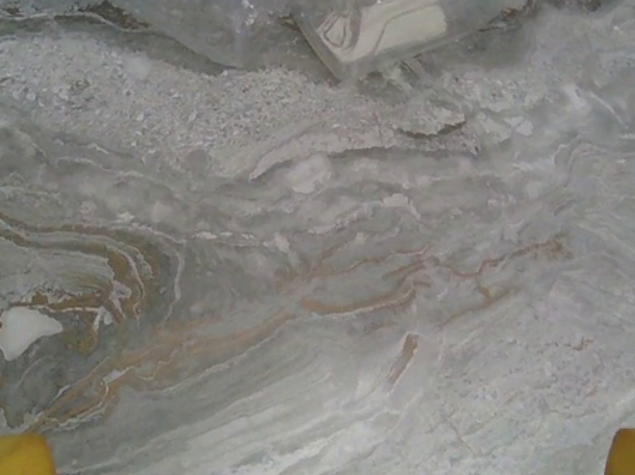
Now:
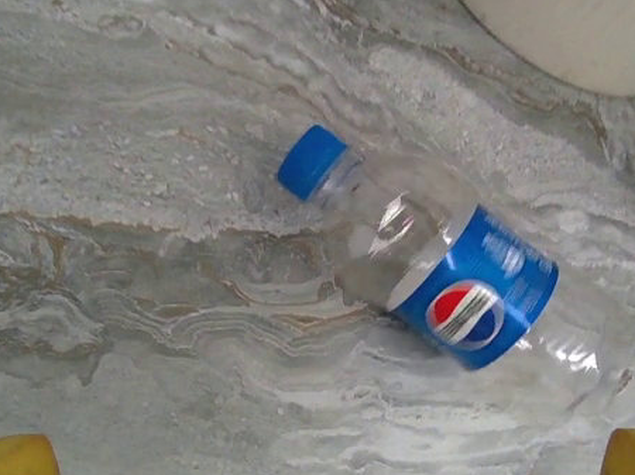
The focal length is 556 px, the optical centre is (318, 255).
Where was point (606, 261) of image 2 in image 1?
[361, 209]
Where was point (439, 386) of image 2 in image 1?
[165, 473]
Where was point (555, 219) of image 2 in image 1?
[285, 182]
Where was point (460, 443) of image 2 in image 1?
out of view
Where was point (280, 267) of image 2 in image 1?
out of view
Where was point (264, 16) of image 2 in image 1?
out of view
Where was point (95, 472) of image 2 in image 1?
out of view
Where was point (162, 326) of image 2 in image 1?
out of view
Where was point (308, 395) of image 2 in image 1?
out of view
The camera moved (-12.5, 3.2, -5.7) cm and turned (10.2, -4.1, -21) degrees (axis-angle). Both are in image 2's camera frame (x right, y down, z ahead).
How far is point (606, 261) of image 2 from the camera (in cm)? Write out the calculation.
Same point in image 1: (361, 209)
Lens distortion: small
With the camera's turn undone = (361, 209) rotated by (-10.2, 4.1, 21) degrees = (396, 332)
Parallax in x = 396 − 606 = -210 px
Pixels from centre = 396 − 318 = 78 px
Depth = (focal length × move right − pixels from centre × move ahead) ÷ parallax = (556 × (-12.5) − 78 × (-5.7)) ÷ (-210) = (-6950 − (-444.6)) ÷ (-210) = -6505.4 ÷ (-210) = 31.0 cm
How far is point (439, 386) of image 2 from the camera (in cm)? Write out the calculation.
Same point in image 1: (165, 473)
Lens distortion: small
With the camera's turn undone = (165, 473) rotated by (-10.2, 4.1, 21) degrees = (106, 519)
Parallax in x = 106 − 439 = -333 px
Pixels from centre = 106 − 318 = -212 px
Depth = (focal length × move right − pixels from centre × move ahead) ÷ parallax = (556 × (-12.5) − (-212) × (-5.7)) ÷ (-333) = (-6950 − 1208.4) ÷ (-333) = -8158.4 ÷ (-333) = 24.5 cm
